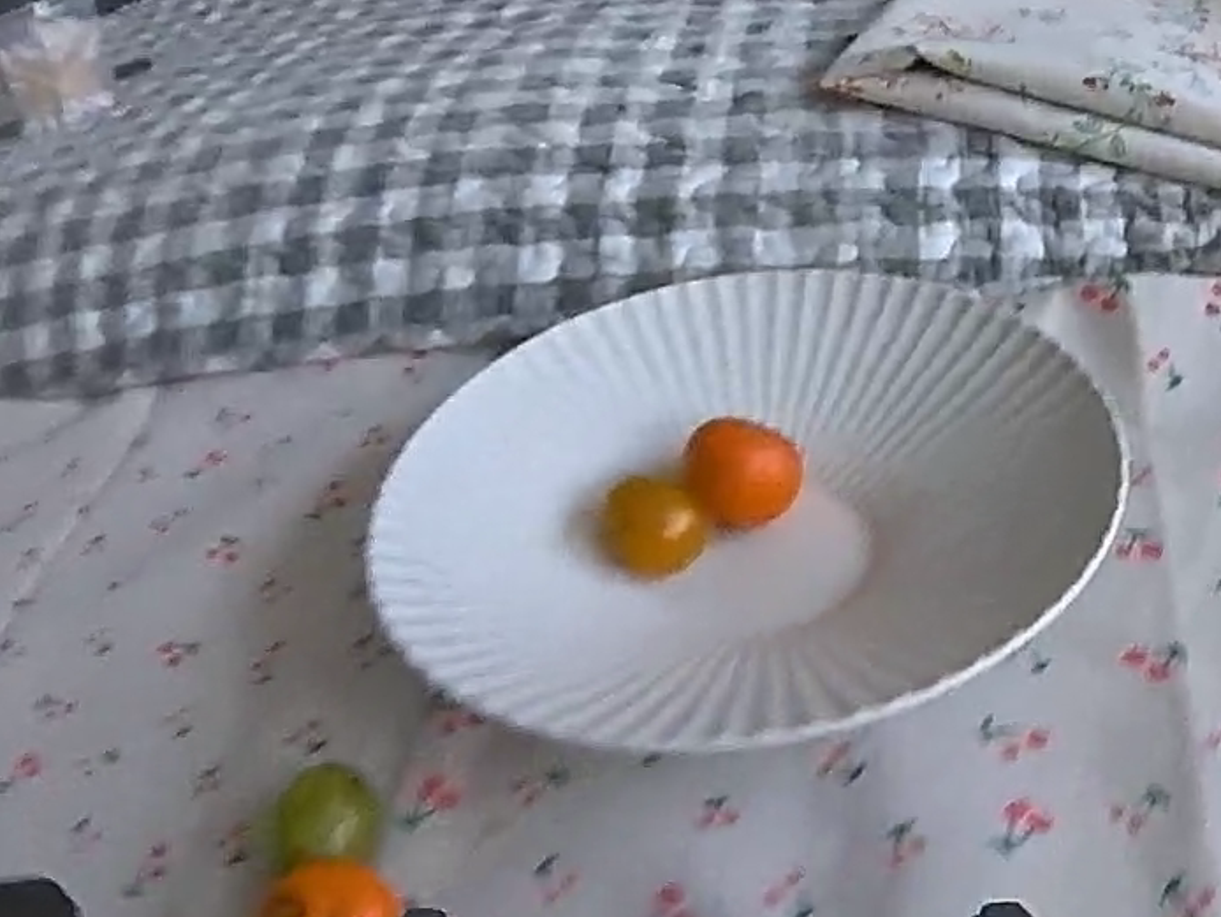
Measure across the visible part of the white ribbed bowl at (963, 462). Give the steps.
Physical size ~ 20.9 cm
Edge pixels: (368, 564), (1122, 456)
Size in the image = sqrt((1122 - 368)**2 + (564 - 456)**2) = 762 px
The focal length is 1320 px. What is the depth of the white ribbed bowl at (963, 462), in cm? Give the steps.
Distance = focal length * physical size / size in the image = 1320 * 20.9 / 762 = 36.2 cm
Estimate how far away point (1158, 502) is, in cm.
38.3
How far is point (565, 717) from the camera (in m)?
0.309
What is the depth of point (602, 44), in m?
0.576
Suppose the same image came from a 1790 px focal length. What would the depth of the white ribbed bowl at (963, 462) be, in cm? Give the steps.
Distance = focal length * physical size / size in the image = 1790 * 20.9 / 762 = 49.1 cm
